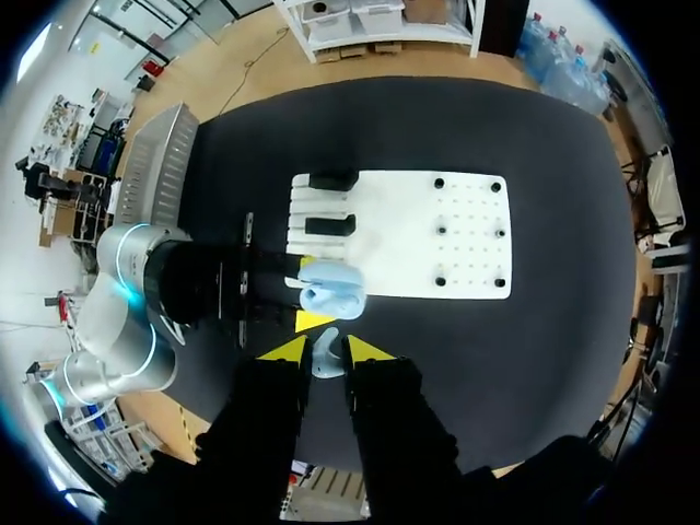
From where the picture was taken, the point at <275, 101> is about 350 mm away.
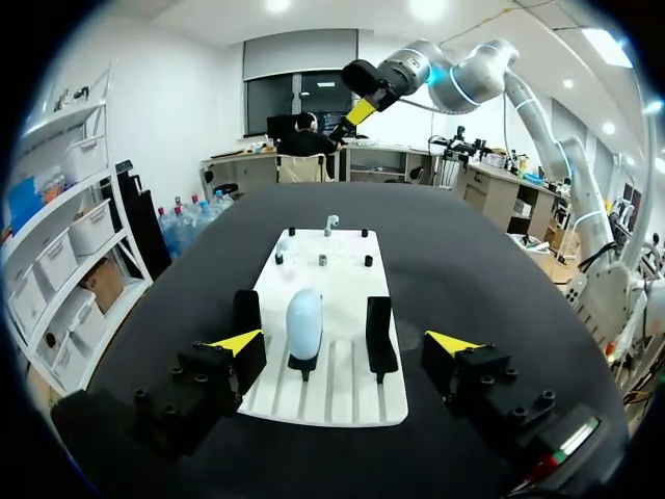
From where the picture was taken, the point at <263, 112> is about 2495 mm away.
